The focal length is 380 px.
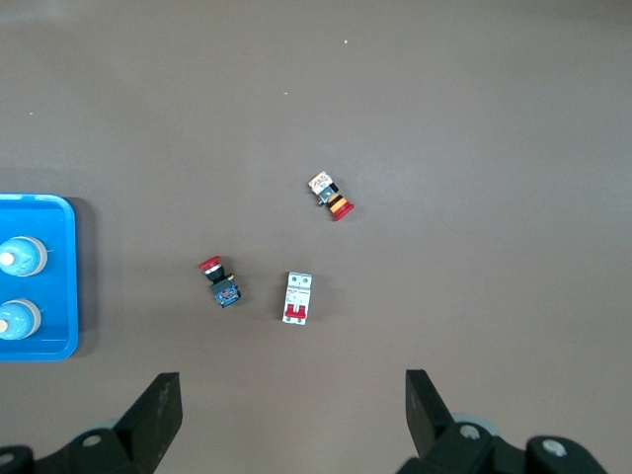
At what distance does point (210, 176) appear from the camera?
616mm

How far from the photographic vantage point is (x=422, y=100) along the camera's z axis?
621 millimetres

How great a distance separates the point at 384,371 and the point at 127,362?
1.416 feet

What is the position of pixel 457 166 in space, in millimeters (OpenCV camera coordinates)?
(231, -120, 631)

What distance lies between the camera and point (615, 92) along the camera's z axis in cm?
63.2

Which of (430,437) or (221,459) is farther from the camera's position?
(221,459)

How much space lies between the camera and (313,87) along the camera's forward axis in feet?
2.010

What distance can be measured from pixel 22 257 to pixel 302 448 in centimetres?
54.4

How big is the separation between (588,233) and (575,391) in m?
0.280

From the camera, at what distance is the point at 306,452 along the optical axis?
2.153ft

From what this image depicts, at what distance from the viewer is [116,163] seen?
609 mm

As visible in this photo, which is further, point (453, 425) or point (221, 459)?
point (221, 459)

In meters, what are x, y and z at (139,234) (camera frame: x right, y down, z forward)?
(-0.290, -0.007, 0.618)

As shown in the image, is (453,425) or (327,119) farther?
(327,119)

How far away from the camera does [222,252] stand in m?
0.625

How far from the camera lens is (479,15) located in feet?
2.017

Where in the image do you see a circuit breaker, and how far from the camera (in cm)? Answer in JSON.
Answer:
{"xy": [299, 295], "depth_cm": 57.1}

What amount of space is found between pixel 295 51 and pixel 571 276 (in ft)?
1.958
